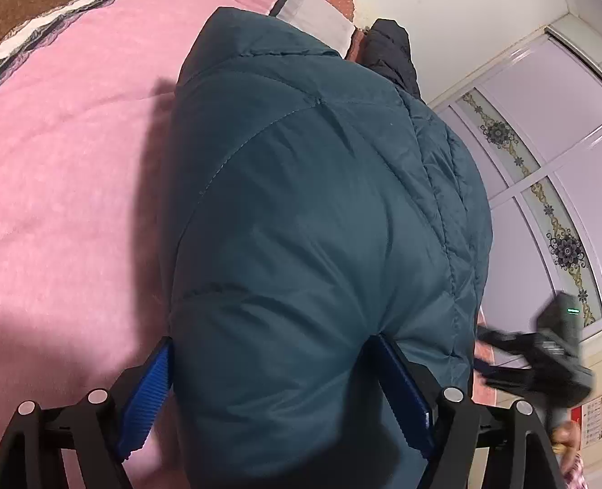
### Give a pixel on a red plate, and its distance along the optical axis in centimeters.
I can't spot any red plate.

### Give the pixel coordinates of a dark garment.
(391, 52)

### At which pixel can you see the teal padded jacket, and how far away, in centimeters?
(314, 242), 9.0 cm

